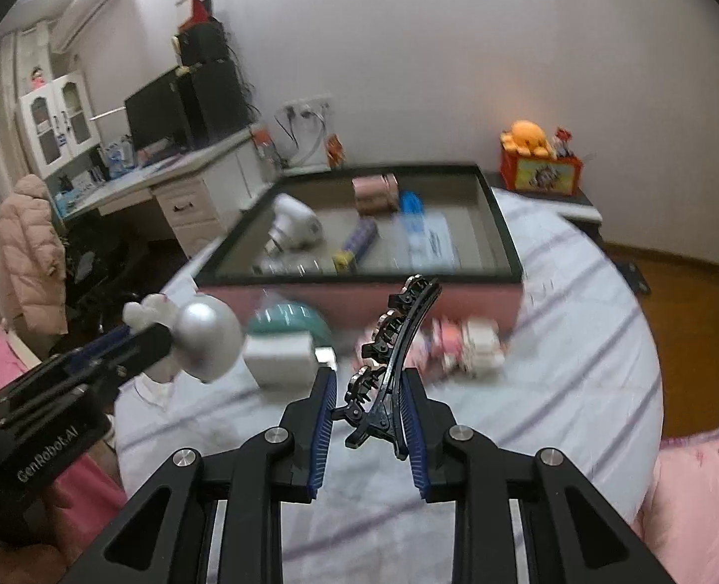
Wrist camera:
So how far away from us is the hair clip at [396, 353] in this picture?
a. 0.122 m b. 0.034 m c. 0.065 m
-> a
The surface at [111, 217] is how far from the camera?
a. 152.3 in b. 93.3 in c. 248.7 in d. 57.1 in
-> d
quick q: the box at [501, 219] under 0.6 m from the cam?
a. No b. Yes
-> b
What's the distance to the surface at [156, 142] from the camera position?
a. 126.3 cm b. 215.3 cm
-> a
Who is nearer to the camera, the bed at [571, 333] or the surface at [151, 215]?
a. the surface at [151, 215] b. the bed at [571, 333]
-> b
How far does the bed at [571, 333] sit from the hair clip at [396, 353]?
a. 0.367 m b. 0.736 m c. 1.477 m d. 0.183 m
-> d
